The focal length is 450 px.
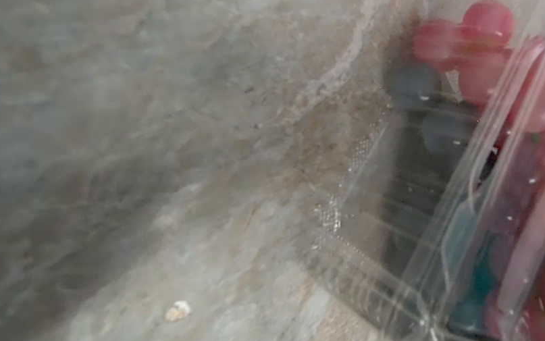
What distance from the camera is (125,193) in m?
0.11

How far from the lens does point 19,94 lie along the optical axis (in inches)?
3.78

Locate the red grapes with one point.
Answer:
[481,32]

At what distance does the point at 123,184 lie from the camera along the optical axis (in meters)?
0.11

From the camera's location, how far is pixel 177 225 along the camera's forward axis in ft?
0.40

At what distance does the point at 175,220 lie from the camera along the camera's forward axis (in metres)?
0.12

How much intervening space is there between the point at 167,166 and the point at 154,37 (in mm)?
27

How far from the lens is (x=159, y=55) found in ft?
0.35

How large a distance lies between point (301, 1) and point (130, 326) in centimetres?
8.4

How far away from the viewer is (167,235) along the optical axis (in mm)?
121

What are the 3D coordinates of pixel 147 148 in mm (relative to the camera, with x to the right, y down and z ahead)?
(-25, -5, 112)

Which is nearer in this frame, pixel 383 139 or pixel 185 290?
pixel 185 290

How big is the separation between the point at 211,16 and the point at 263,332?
0.288 ft

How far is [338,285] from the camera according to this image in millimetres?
162

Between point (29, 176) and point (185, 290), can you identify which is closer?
point (29, 176)

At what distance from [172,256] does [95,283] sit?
16 millimetres

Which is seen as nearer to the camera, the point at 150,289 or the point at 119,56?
the point at 119,56

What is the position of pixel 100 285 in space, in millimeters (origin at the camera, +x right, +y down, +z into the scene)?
(-33, 22, 116)
